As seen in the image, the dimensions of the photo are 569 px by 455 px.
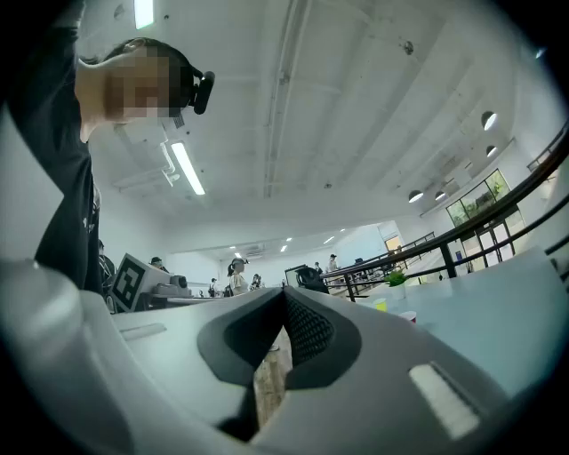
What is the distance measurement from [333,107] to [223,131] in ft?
7.023

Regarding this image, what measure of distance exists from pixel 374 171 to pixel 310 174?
2461mm

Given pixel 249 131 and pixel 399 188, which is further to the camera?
pixel 399 188

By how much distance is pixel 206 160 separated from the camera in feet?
7.892

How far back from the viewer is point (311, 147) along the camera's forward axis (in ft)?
9.604

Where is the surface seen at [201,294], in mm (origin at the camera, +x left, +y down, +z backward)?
(3583, 3037, -4834)

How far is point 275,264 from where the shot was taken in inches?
222.94

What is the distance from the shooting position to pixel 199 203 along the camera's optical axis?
11.135 feet

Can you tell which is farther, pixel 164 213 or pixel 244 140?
pixel 164 213

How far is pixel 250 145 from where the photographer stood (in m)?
2.414

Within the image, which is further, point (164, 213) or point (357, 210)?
point (357, 210)

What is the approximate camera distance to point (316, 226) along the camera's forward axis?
13.214 ft

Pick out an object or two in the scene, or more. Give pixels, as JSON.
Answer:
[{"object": "yellow cup", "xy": [380, 307]}, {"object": "red cup", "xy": [406, 315]}]

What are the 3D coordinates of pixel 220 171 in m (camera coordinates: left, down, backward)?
(1.451, -1.189, -2.766)

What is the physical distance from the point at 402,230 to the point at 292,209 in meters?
4.943

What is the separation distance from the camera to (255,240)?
3.531m

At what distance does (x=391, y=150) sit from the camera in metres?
3.227

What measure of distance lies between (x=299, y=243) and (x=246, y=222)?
2829mm
